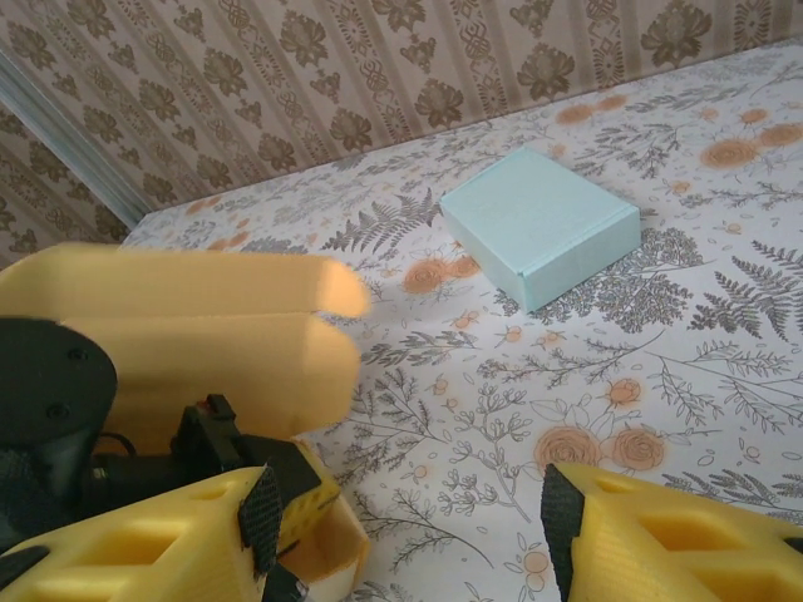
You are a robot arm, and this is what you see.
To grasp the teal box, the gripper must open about 11.3cm.
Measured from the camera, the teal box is 38.3cm away.
